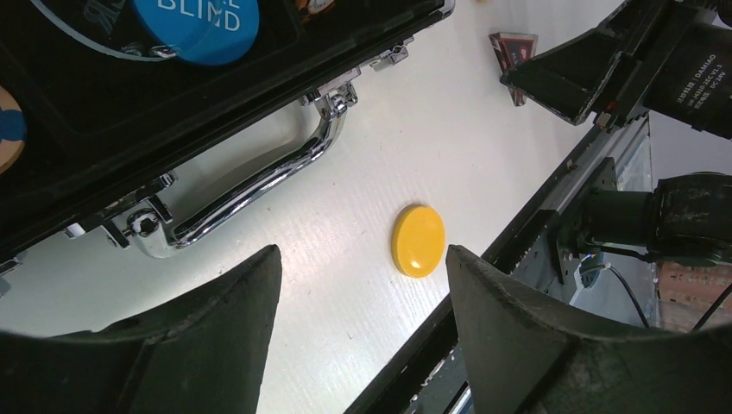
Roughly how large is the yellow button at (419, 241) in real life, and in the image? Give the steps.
Real size ≈ 5.2 cm
Endpoints: (419, 203), (419, 279)
Apparent size = 279 - 203 = 76 px
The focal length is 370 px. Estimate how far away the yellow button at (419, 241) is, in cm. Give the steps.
Distance from the camera = focal length × real size / apparent size = 370 × 5.2 / 76 = 25.3 cm
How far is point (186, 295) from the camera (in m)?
0.093
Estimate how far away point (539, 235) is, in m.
0.380
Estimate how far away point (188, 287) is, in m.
0.163
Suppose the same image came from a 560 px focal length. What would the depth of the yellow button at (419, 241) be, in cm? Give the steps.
Distance from the camera = focal length × real size / apparent size = 560 × 5.2 / 76 = 38.3 cm
